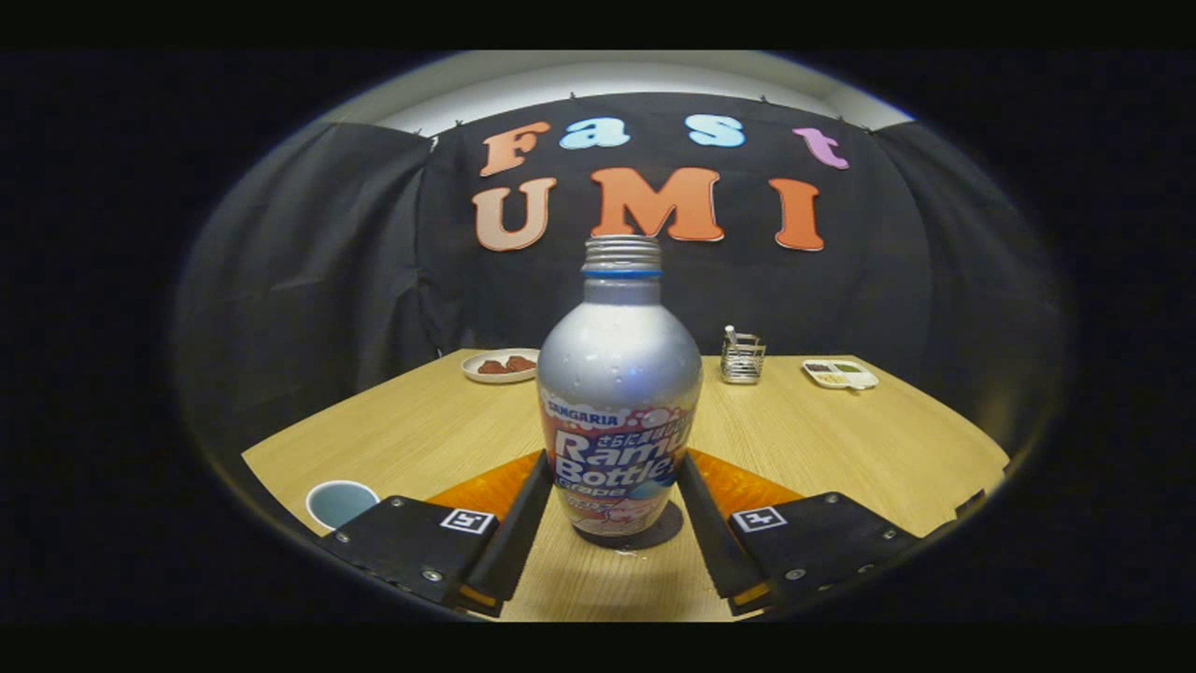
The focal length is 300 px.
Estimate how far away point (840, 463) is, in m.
0.244
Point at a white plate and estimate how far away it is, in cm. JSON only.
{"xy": [508, 377], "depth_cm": 57.2}
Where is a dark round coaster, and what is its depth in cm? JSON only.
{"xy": [662, 531], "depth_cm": 19.5}
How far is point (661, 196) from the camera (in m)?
0.719
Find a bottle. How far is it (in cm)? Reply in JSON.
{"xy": [620, 358], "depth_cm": 9.7}
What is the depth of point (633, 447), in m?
0.104
